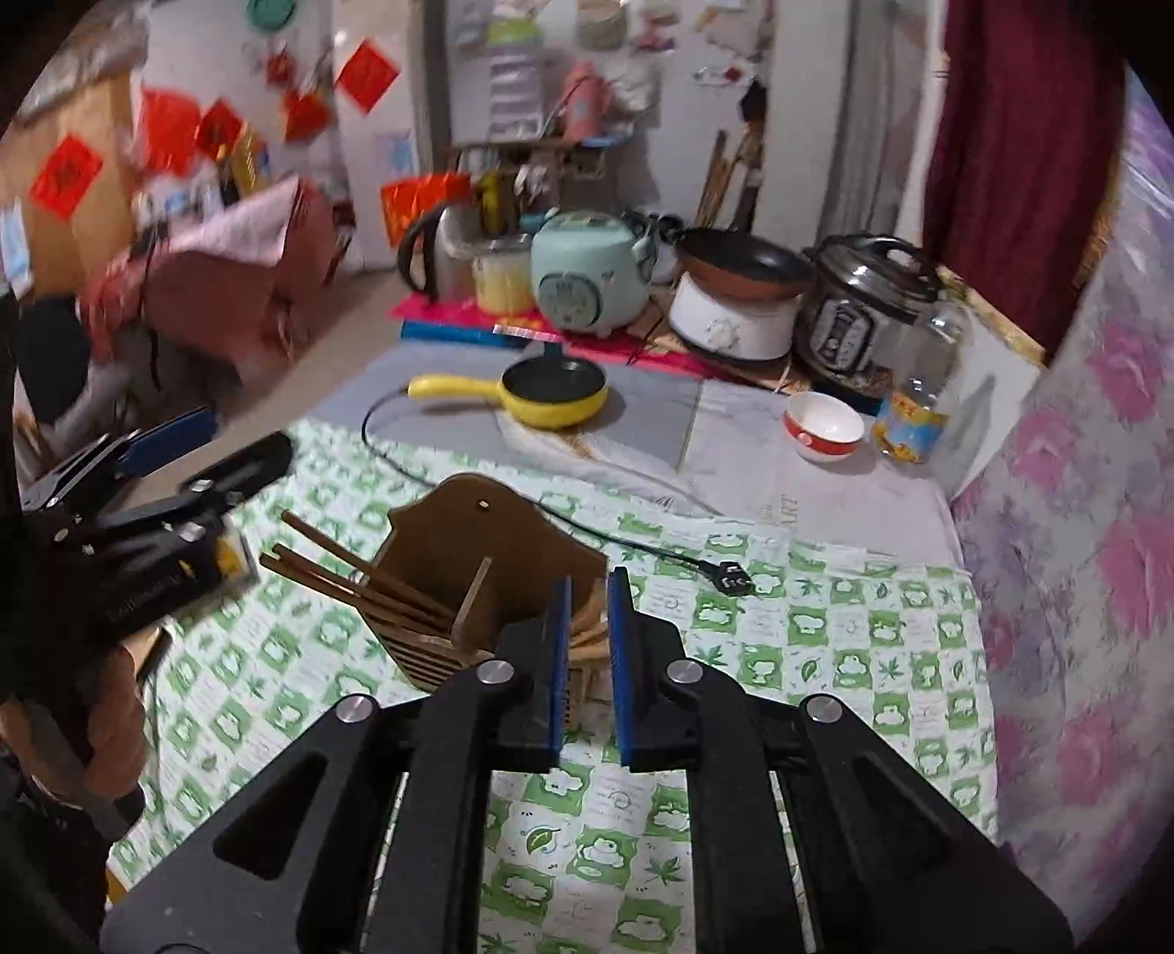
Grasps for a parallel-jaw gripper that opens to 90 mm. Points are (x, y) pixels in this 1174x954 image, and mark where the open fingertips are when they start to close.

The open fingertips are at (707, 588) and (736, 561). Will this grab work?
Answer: Yes

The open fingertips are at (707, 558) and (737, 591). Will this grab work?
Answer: No

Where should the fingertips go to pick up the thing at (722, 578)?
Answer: [[707, 600], [745, 558]]

